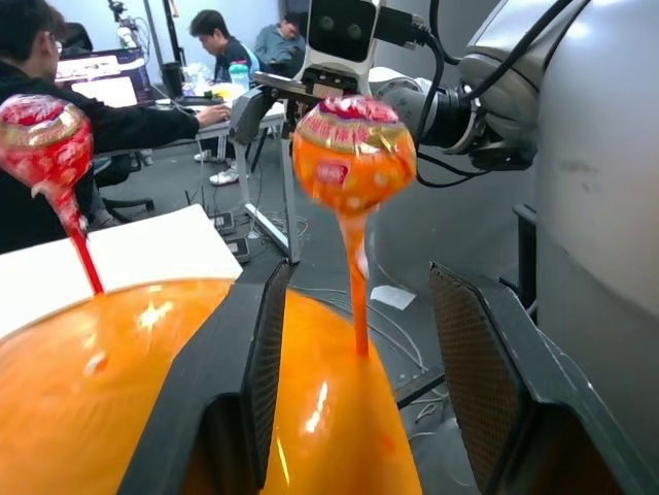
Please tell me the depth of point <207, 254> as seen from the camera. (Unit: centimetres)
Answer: 62.9 cm.
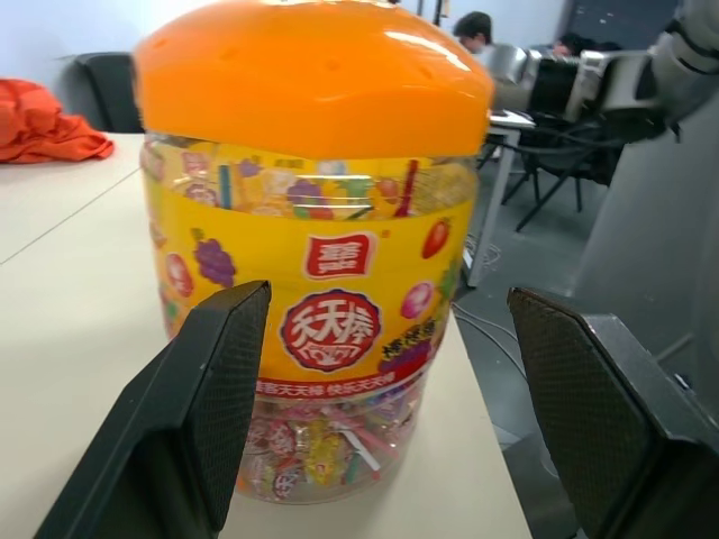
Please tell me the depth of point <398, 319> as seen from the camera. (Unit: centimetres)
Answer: 14.1 cm.
